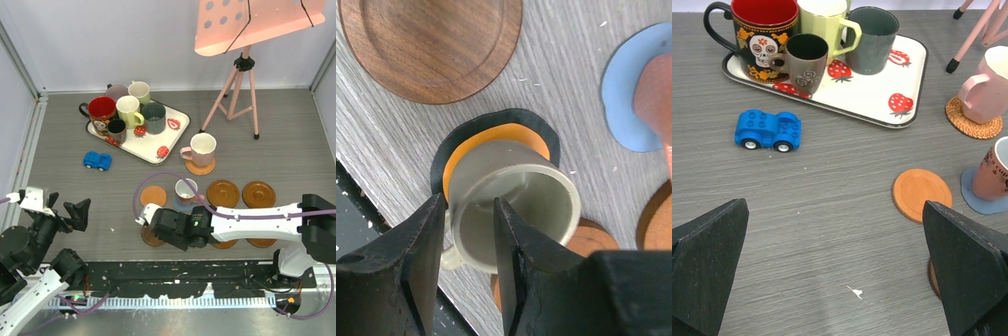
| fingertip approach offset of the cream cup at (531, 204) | 0.021 m |
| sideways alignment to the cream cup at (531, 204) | right 0.040 m |
